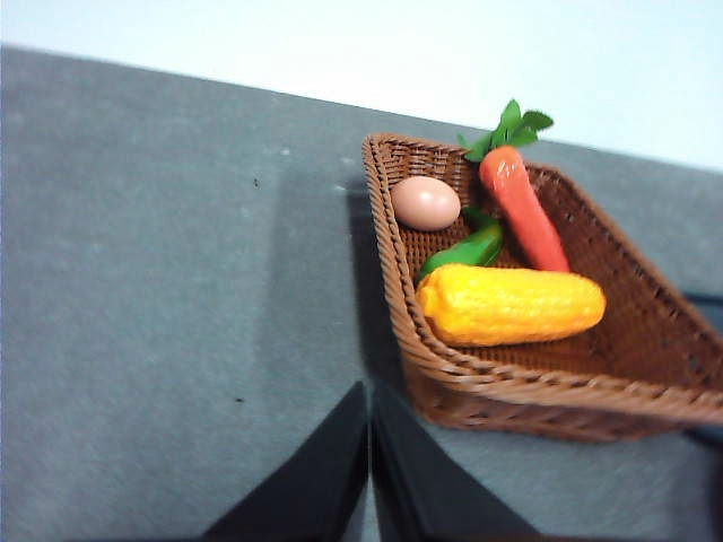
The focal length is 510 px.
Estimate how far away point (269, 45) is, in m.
0.673
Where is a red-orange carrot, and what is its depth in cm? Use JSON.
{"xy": [522, 209], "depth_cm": 41.9}
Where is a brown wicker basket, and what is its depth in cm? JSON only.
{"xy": [390, 265], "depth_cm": 27.6}
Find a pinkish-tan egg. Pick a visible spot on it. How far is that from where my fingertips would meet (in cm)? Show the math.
Where the fingertips would meet: pixel (374, 394), depth: about 12.3 cm
Pinkish-tan egg: pixel (426, 204), depth: about 41.0 cm
Forward = object depth - fingertip depth = 41.0 - 12.3 = 28.7 cm
Right of the fingertips: about 4.4 cm
Down from the fingertips: about -8.3 cm
Straight-line distance = sqrt(forward^2 + right^2 + down^2) = sqrt(28.7^2 + 4.4^2 + (-8.3)^2) = 30.2 cm
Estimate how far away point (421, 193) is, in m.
0.410
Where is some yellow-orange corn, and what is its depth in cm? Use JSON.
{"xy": [511, 305], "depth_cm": 29.3}
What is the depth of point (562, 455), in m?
0.281
